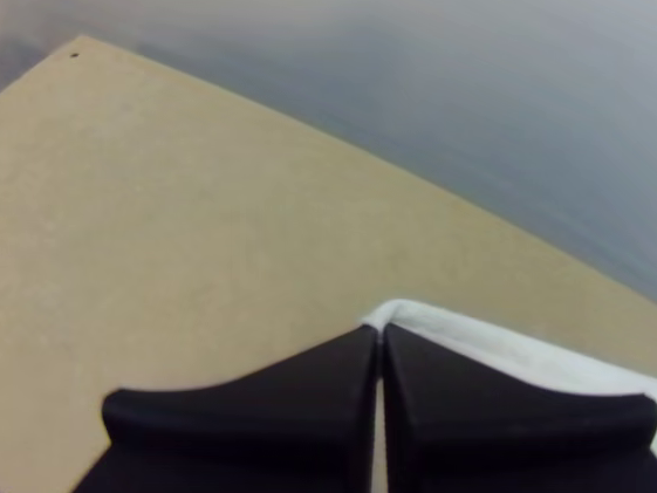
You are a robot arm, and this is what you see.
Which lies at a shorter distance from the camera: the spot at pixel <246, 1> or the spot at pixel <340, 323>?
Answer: spot at pixel <340, 323>
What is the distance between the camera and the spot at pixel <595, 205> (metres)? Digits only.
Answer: 0.350
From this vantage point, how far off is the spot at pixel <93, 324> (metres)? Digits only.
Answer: 0.156
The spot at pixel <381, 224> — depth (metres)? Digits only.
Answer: 0.227
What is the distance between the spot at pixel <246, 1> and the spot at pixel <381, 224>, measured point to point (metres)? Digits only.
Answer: 0.266
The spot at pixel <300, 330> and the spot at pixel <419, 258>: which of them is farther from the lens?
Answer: spot at pixel <419, 258>
